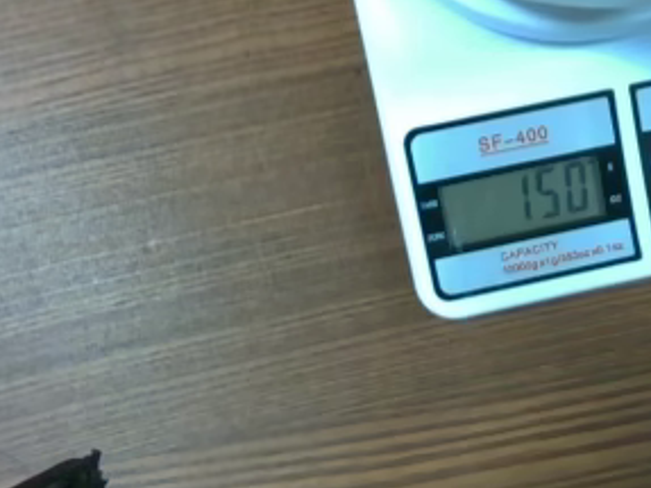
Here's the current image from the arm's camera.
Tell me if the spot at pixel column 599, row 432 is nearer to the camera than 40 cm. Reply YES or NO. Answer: YES
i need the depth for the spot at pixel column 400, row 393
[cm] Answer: Somewhere near 25.1 cm.
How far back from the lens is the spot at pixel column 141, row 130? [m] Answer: Looks like 0.263 m.
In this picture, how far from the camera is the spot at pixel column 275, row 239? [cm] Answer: Close to 25.7 cm.
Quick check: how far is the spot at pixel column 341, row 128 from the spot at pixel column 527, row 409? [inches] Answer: Around 4.5 in.
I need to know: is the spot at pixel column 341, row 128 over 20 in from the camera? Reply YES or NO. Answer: NO
